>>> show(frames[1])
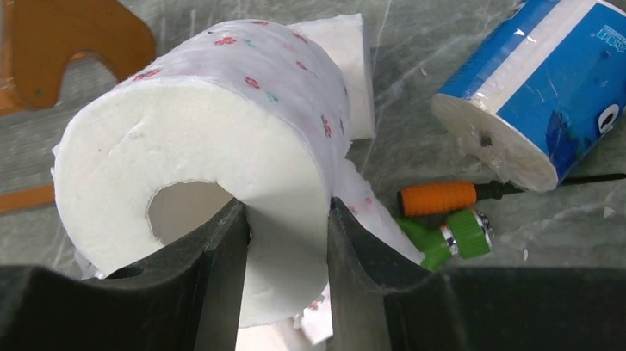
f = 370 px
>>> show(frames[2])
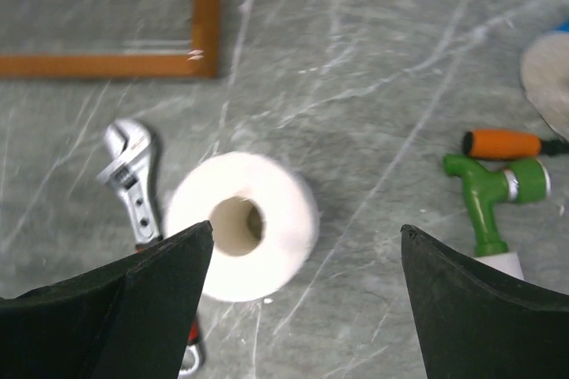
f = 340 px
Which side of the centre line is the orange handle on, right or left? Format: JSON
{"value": "right"}
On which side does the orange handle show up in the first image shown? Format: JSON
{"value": "right"}
